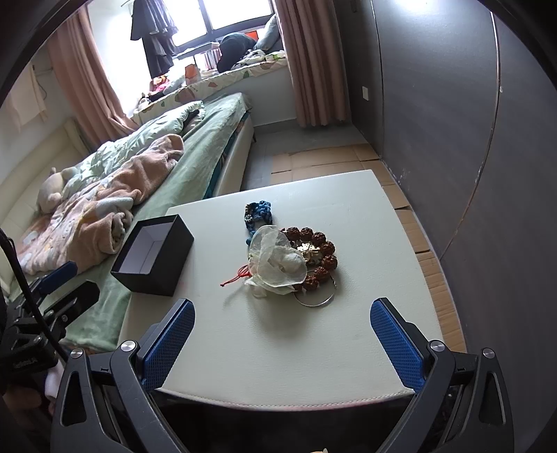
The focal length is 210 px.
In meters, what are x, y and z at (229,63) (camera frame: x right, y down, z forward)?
(-0.456, -1.545, 1.366)

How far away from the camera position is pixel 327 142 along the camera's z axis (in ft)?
4.598

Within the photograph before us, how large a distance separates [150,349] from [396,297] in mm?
234

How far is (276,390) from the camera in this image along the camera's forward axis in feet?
0.582

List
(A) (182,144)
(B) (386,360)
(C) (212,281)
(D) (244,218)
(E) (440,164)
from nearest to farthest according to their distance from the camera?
(B) (386,360) → (C) (212,281) → (D) (244,218) → (E) (440,164) → (A) (182,144)

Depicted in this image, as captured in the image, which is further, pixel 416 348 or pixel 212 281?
pixel 212 281

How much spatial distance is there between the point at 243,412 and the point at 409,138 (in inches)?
39.91

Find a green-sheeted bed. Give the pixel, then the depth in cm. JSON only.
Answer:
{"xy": [209, 146], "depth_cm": 72.5}

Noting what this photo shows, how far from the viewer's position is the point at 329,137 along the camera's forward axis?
4.740 ft

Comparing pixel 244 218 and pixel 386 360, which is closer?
pixel 386 360

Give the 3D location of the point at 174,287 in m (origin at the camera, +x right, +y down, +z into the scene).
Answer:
(-0.161, 0.072, 0.290)

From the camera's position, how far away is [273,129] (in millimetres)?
1678

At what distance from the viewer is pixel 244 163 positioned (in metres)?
1.180

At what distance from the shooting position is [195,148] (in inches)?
26.97

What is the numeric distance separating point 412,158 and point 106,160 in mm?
1561

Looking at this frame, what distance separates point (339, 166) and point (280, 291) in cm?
111.2

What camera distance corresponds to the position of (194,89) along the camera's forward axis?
4.445 ft

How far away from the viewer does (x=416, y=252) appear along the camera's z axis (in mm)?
709
